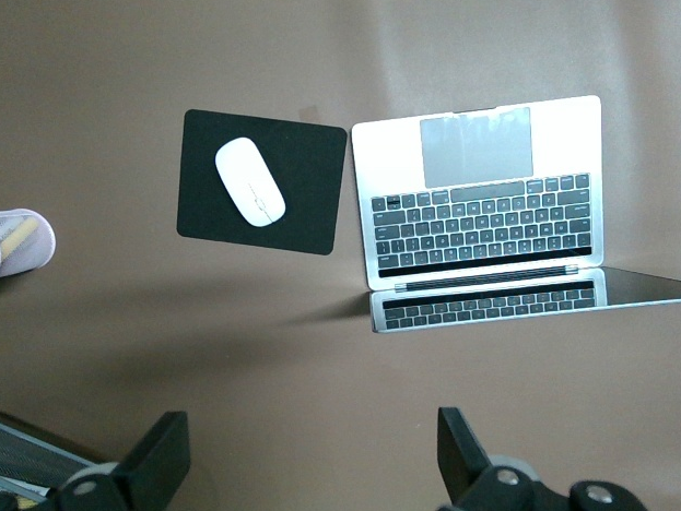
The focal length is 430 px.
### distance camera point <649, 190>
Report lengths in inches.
20 inches

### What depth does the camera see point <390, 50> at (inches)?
20 inches

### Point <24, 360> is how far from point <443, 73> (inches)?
27 inches

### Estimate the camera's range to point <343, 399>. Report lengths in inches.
23 inches

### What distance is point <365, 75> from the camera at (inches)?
20 inches

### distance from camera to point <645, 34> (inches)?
19 inches

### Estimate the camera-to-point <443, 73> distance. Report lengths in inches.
20 inches

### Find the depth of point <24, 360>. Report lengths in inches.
23 inches

